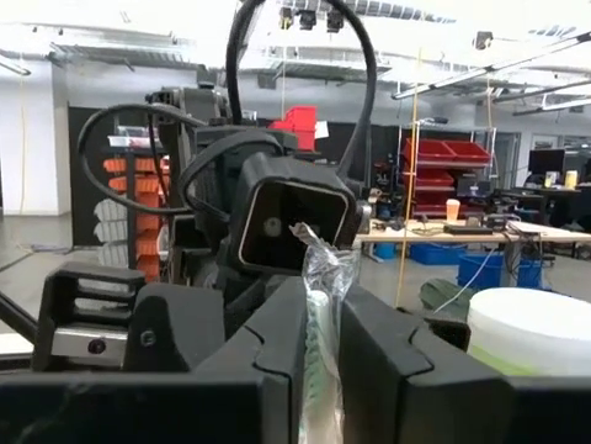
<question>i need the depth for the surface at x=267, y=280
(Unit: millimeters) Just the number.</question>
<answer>180</answer>
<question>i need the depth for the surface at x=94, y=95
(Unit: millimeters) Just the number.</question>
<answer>4991</answer>
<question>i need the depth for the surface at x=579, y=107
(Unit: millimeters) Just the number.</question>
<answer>5367</answer>
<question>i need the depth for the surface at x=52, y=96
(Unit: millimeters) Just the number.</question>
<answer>4880</answer>
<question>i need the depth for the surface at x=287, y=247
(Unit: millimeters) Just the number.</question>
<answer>183</answer>
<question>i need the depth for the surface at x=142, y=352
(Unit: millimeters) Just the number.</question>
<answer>132</answer>
